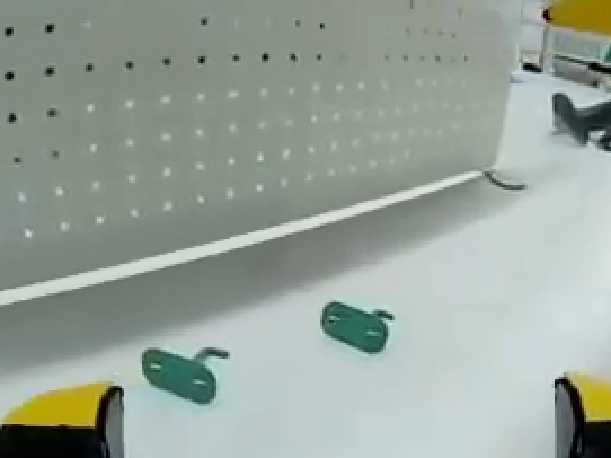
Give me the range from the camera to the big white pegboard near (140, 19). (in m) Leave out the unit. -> 0.265
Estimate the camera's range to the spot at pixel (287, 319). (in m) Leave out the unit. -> 0.314
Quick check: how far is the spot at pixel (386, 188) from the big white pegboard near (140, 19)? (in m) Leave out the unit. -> 0.300
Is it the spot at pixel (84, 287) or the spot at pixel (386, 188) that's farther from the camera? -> spot at pixel (386, 188)
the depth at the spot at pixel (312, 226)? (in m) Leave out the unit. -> 0.434
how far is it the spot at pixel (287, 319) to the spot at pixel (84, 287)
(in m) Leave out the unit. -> 0.147
